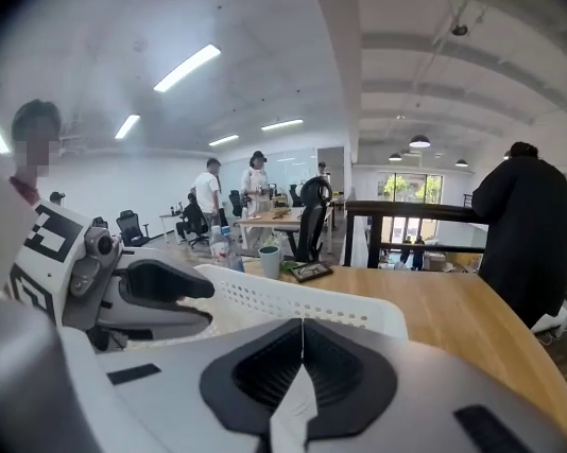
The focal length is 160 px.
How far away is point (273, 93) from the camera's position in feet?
11.723

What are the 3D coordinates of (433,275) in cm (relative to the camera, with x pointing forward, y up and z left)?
(48.2, -19.6, -62.5)

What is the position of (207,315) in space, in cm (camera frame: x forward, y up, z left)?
(13.2, -8.1, 7.3)

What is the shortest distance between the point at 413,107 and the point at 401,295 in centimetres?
541.8

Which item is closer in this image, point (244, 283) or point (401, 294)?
point (244, 283)

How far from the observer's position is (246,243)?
6.609ft

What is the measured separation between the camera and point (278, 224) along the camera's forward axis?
65.25 inches

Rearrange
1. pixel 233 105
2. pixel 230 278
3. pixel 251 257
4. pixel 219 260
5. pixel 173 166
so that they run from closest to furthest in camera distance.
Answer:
pixel 230 278
pixel 219 260
pixel 251 257
pixel 233 105
pixel 173 166

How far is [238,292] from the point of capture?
278mm

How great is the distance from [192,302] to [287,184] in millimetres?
5311

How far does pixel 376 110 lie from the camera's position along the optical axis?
3714 millimetres

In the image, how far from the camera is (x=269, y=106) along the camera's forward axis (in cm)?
418.6

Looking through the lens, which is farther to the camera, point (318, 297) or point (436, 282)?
point (436, 282)

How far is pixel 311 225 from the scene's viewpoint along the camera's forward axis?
36.02 inches

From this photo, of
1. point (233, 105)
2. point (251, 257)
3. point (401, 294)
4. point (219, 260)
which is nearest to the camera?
point (401, 294)

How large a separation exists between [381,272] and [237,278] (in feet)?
1.932

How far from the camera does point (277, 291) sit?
23.1 centimetres

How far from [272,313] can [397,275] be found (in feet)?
1.860

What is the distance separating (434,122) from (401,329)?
21.466ft

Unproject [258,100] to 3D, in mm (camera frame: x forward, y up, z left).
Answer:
(3840, 3443, 753)

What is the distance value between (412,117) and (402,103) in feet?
2.919

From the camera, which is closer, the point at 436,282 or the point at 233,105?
the point at 436,282

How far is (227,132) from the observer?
542.7 cm
